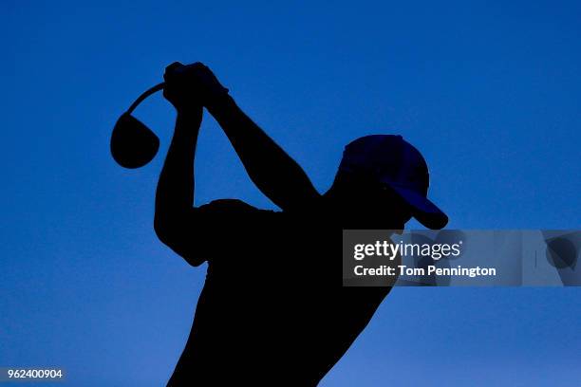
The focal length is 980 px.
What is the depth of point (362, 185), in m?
1.865
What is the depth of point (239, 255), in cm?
179.6
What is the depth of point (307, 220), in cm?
183.2
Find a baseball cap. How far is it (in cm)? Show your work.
Location: (395, 173)
Edges: (357, 138), (447, 218)
Size in the image = √((447 - 357)² + (218 - 138)²) = 120 px
Actual size ≈ 23.1 cm
Distance from the camera = focal length · actual size / size in the image = 980 · 23.1 / 120 = 188.7 cm
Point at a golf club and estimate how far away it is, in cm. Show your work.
Location: (134, 137)
Edges: (128, 168), (146, 90)
Size in the image = √((146 - 128)² + (168 - 90)²) = 80 px
Actual size ≈ 15.0 cm
Distance from the camera = focal length · actual size / size in the image = 980 · 15.0 / 80 = 183.8 cm
